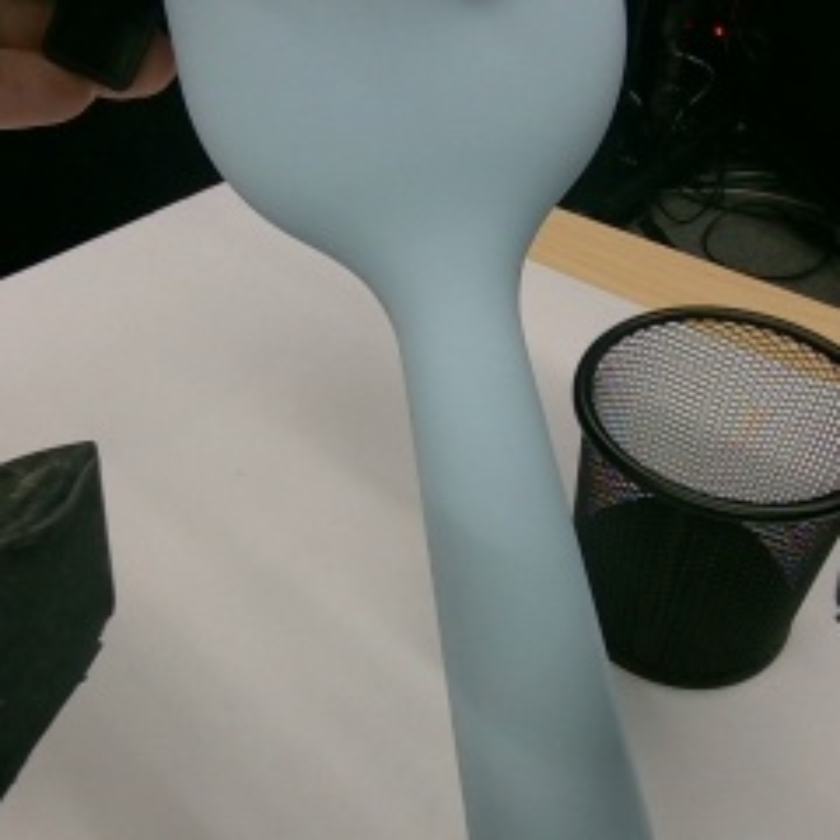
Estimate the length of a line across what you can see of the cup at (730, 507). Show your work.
Physical size ≈ 7.9 cm
Edge pixels: (579, 422), (823, 559)
Size in pixels = √((823 - 579)² + (559 - 422)²) = 280 px
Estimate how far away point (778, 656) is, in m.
0.265
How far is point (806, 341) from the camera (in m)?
0.239
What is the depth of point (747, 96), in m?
1.743
